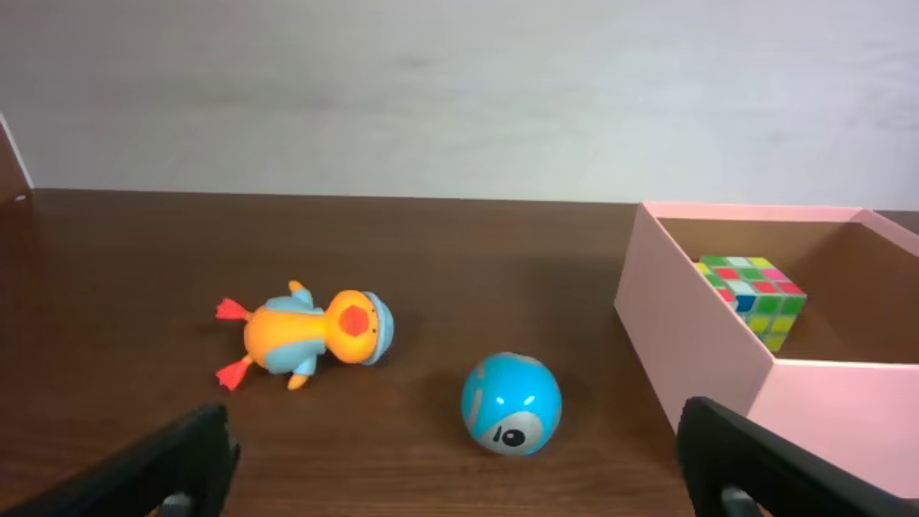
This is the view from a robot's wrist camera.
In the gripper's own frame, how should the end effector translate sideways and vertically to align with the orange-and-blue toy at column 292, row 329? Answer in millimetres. Left: 113 millimetres, then down: 107 millimetres
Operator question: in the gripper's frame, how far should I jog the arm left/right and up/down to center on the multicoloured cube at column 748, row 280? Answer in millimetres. Right: 221 millimetres, then down: 99 millimetres
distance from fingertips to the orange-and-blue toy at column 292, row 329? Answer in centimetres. 24.5 centimetres
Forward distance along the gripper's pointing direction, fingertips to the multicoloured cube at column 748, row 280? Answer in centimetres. 24.2 centimetres
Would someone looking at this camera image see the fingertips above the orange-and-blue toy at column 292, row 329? No
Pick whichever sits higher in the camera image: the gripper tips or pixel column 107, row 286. Pixel column 107, row 286
